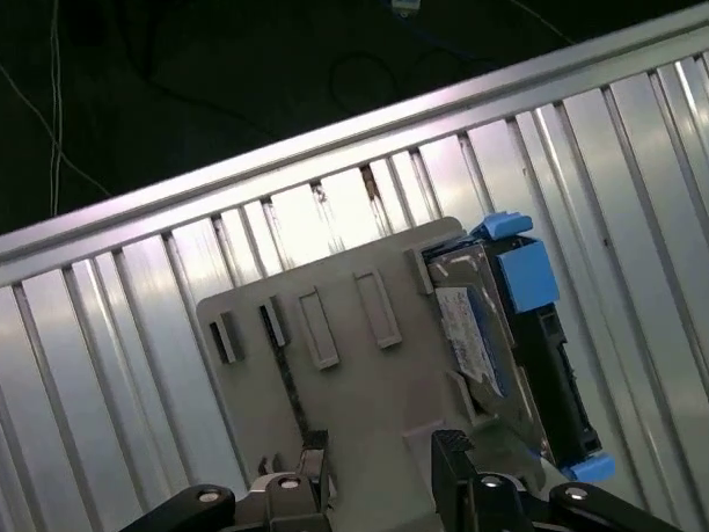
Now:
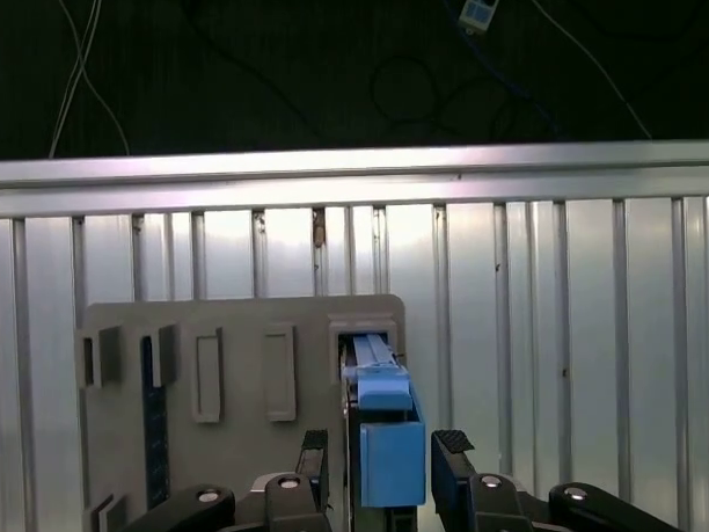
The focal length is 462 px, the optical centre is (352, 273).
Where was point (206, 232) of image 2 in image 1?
[277, 214]
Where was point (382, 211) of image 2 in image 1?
[416, 154]
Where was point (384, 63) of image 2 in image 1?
[335, 65]
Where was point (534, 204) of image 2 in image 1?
[538, 110]
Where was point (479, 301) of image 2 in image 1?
[518, 203]
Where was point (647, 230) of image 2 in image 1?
[635, 104]
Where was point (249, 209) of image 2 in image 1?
[307, 183]
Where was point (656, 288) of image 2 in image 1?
[657, 148]
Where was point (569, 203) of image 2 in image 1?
[566, 101]
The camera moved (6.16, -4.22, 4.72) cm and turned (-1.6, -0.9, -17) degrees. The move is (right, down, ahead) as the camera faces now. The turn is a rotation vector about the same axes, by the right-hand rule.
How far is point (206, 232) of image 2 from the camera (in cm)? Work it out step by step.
Same point in image 1: (277, 214)
Lens distortion: small
With the camera's turn undone = (277, 214) rotated by (1.6, 0.9, 17) degrees = (306, 183)
Disparity in x = 306 - 206 = 100 px
Pixels from centre = 306 - 352 = -46 px
Depth = (focal length * move right - pixels from centre * move ahead) / disparity = (462 * 6.16 - (-46) * 4.72) / 100 = (2845.92 - (-217.12)) / 100 = 3063.04 / 100 = 30.6 cm
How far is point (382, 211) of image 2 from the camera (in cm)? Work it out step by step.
Same point in image 1: (416, 154)
Lens distortion: small
With the camera's turn undone = (416, 154) rotated by (1.6, 0.9, 17) degrees = (458, 165)
Disparity in x = 458 - 382 = 76 px
Pixels from centre = 458 - 352 = 106 px
Depth = (focal length * move right - pixels from centre * move ahead) / disparity = (462 * 6.16 - 106 * 4.72) / 76 = (2845.92 - 500.32) / 76 = 2345.6 / 76 = 30.9 cm
